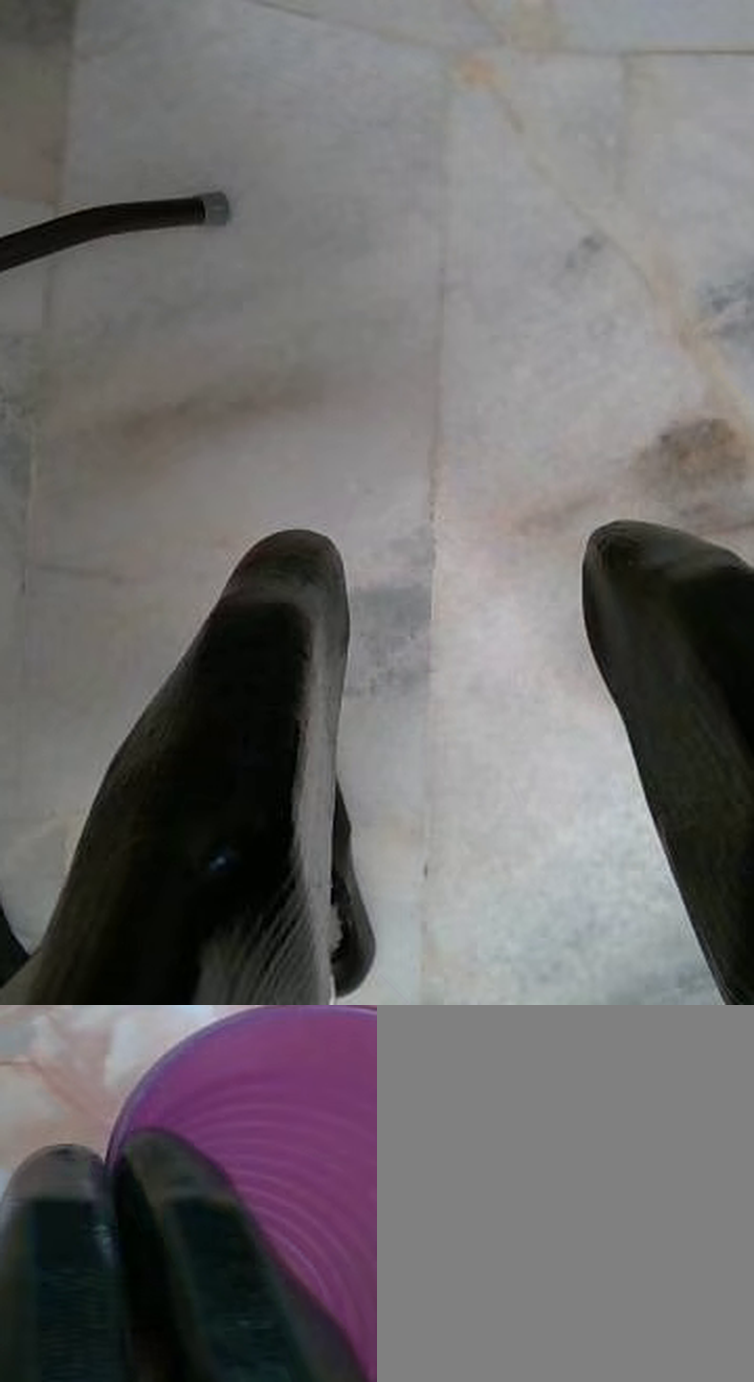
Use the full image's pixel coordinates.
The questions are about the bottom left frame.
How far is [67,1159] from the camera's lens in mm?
92

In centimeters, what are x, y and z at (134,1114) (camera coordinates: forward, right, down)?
(11.9, -0.8, -1.2)

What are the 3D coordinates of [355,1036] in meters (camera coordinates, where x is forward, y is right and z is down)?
(0.132, 0.027, -0.026)

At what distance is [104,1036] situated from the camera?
0.676 ft

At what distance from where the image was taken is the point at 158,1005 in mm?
213

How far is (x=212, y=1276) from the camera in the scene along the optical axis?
6.7 cm

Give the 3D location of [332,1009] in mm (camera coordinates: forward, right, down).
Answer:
(129, 23, -30)

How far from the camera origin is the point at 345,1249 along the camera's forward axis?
0.150m

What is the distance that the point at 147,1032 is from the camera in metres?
0.209

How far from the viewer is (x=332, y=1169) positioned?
0.145 meters

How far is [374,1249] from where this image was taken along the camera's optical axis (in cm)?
14.8

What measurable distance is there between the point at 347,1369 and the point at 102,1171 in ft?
0.121

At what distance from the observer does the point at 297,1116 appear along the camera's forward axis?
0.139 metres
